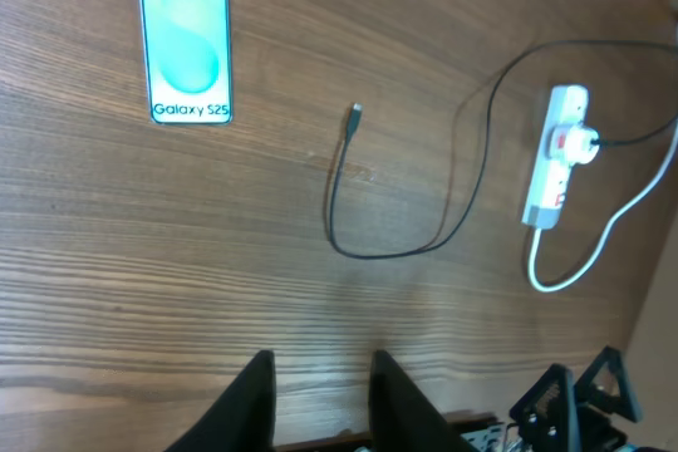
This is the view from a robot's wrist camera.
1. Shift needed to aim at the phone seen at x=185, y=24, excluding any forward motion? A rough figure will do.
5 inches to the left and 3 inches up in the end effector's frame.
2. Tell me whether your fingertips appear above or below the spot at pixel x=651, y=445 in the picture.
In the picture, the fingertips are above the spot at pixel x=651, y=445.
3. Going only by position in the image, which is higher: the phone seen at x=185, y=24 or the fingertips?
In the image, the phone seen at x=185, y=24 appears higher than the fingertips.
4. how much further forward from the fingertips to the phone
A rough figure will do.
Around 12 inches forward.
